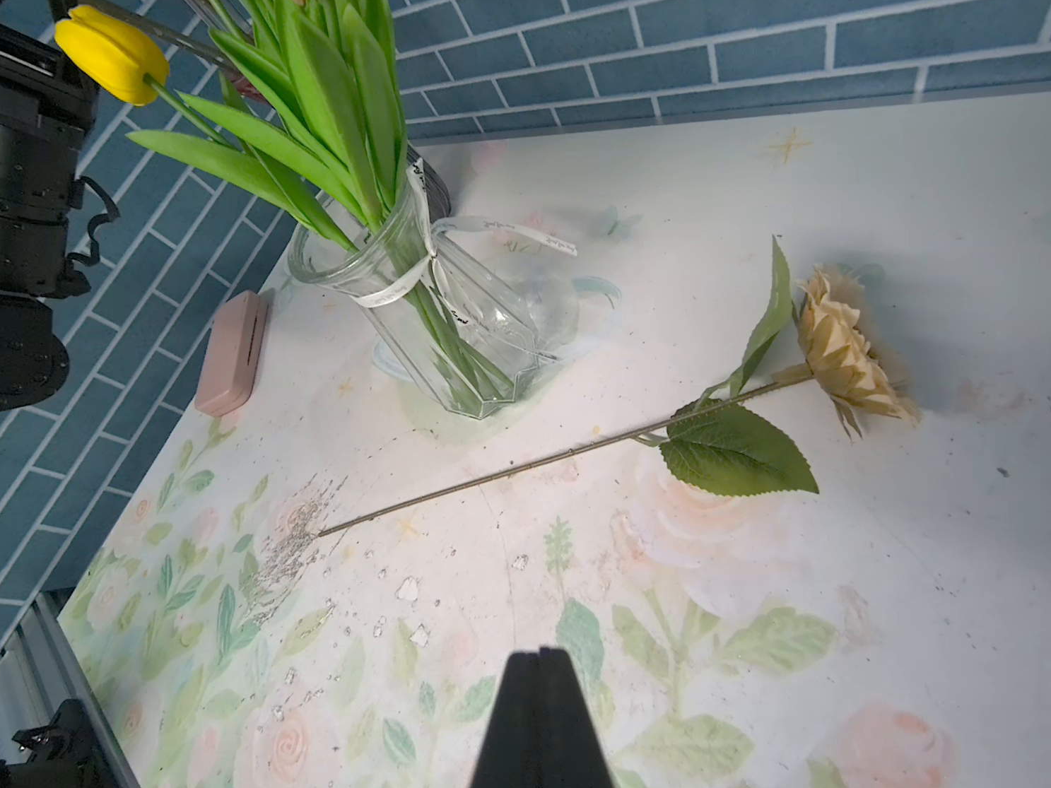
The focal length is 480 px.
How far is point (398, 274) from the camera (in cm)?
29.1
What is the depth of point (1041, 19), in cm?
30.8
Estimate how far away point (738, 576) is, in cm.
28.3
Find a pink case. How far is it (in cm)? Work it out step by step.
Location: (232, 355)
Edge pixels: (218, 417), (249, 290)
Size in pixels = √((249 − 218)² + (417 − 290)²) = 131 px
Physical size ≈ 16.5 cm
Depth = focal length × physical size / size in pixels = 480 × 16.5 / 131 = 60.5 cm
